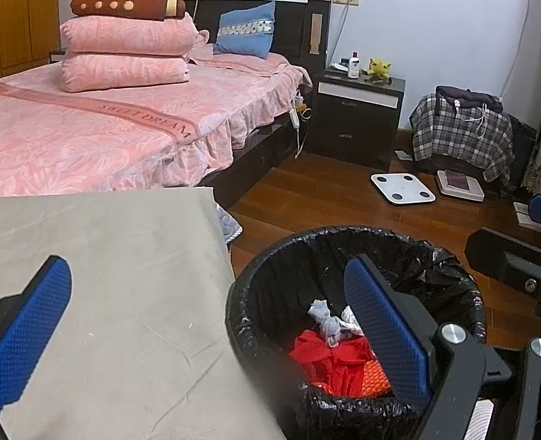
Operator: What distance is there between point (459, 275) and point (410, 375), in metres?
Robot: 0.449 metres.
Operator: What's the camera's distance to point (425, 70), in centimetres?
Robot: 193.0 centimetres.
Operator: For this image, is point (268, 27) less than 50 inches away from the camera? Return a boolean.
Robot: False
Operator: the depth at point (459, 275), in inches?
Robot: 18.3 inches.
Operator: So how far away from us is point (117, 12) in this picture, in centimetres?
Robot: 126.2 centimetres.
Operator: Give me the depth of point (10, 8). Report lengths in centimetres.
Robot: 227.3 centimetres.
